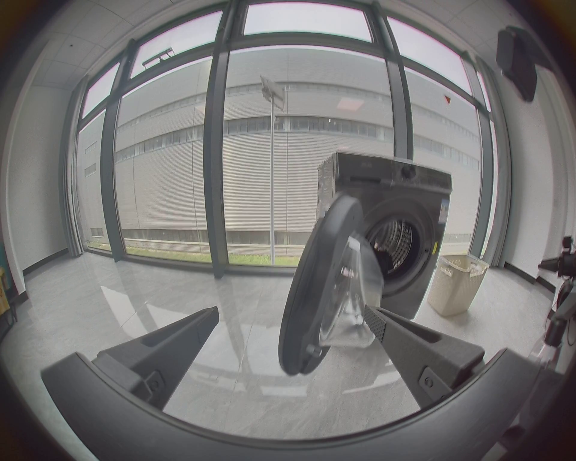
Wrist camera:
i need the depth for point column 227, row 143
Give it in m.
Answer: 1.058 m
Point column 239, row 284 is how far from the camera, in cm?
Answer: 112.4 cm
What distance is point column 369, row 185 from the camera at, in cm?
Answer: 49.4 cm
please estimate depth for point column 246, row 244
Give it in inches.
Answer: 49.8 in
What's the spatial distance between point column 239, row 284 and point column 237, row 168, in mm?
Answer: 885 mm
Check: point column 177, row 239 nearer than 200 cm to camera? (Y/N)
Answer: Y
